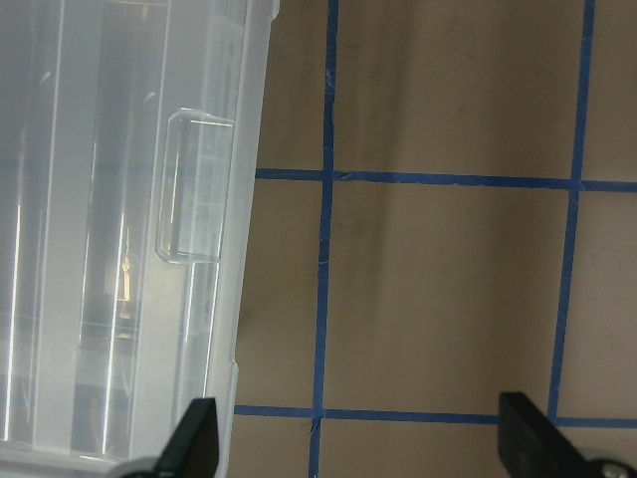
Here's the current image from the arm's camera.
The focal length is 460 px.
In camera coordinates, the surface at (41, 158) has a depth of 13.6 inches.
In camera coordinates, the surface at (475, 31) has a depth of 16.9 inches.
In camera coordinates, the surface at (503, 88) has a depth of 17.1 inches.
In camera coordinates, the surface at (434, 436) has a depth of 18.6 inches.
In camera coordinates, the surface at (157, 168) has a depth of 13.9 inches.
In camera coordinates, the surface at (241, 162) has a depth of 11.0 inches.
